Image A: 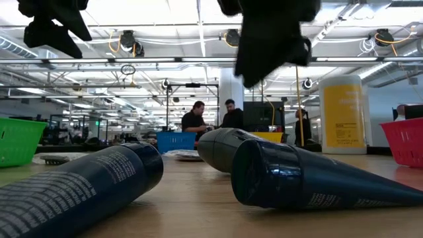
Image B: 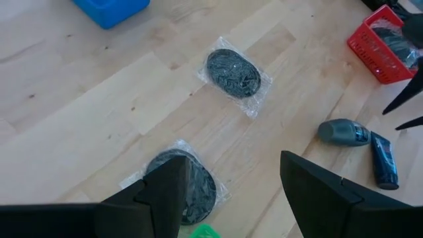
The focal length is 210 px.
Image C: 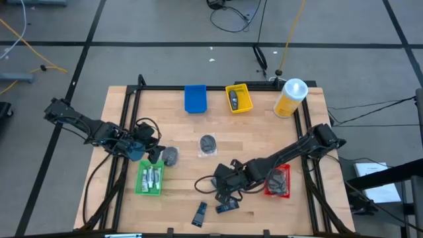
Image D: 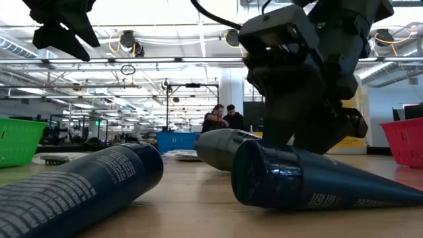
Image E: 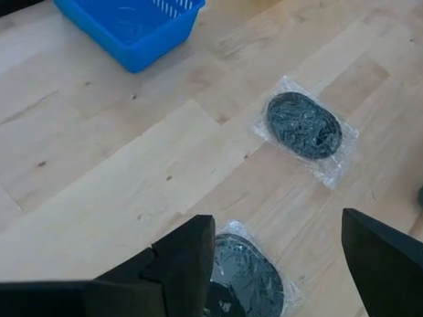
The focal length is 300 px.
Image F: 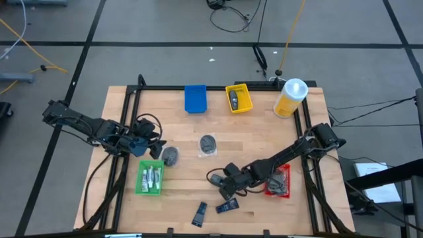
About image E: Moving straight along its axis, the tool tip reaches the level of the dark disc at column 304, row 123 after 255 millimetres.
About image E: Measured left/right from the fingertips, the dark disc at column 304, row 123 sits 54 millimetres right.
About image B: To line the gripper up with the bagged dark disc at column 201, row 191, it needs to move 26 millimetres left.
